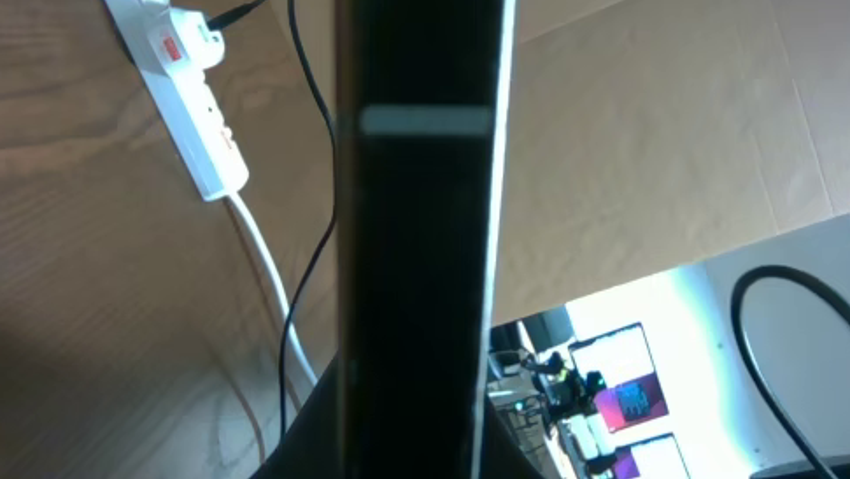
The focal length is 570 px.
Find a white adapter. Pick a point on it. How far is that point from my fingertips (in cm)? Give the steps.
Where the fingertips would meet: pixel (396, 372), depth ~ 9.5 cm
White adapter: pixel (177, 48), depth ~ 43.0 cm
Ahead = object depth - fingertip depth = 43.0 - 9.5 = 33.5 cm
Right of the fingertips ~ -16.9 cm
Down from the fingertips ~ -12.6 cm
Total distance = sqrt(ahead**2 + right**2 + down**2) = sqrt(33.5**2 + (-16.9)**2 + (-12.6)**2) = 39.6 cm
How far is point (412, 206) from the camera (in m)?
0.049
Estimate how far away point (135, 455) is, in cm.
30.8
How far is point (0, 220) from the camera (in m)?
0.282
